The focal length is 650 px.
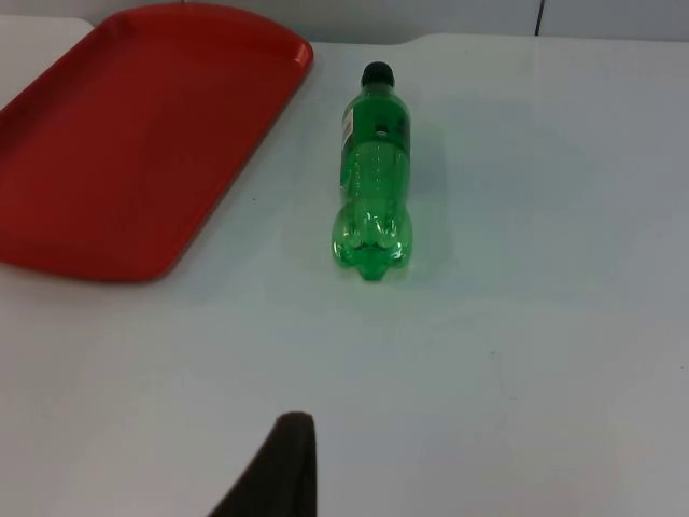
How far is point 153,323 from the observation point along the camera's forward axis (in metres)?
0.489

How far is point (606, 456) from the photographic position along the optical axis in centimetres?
40.6

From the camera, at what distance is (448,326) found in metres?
0.474

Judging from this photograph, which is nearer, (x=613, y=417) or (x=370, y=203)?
(x=613, y=417)

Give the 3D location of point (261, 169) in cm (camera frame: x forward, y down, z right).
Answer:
(59.8, -9.8, -7.5)

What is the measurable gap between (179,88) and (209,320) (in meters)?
0.305

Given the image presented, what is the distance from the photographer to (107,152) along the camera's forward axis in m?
0.618

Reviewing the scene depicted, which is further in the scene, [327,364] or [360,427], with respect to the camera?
[327,364]

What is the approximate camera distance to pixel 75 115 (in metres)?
0.658

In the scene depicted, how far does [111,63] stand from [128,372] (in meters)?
0.407

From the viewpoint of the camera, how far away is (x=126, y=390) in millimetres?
452

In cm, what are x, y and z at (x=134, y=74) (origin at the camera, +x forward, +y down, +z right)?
(70.0, -21.4, -22.1)

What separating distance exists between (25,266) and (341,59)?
384 mm

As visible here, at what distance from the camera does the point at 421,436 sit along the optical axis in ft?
1.376

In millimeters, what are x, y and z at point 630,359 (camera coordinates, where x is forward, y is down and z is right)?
(450, 56, 195)

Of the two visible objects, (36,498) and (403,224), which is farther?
(403,224)

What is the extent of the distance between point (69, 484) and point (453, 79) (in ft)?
1.670

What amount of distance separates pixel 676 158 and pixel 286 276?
358 millimetres

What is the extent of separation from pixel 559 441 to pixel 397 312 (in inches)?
5.54

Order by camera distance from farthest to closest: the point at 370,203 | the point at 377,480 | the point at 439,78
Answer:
the point at 439,78 > the point at 370,203 > the point at 377,480

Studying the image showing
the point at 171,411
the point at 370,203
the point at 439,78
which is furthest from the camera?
the point at 439,78

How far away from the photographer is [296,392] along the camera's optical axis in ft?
1.459

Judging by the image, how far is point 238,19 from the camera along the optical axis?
0.720 m
